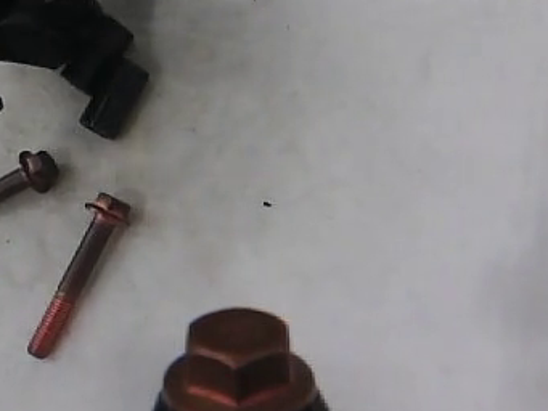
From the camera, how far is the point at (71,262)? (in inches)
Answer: That's 12.7 inches.
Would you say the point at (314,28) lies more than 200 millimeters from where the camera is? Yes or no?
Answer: yes
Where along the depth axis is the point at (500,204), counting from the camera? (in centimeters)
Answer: 30.0 centimeters or so.
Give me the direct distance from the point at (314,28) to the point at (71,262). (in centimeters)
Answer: It's about 14.2 centimeters.
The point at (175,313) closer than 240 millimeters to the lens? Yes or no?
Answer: no
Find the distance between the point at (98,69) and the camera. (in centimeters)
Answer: Around 33.9 centimeters.
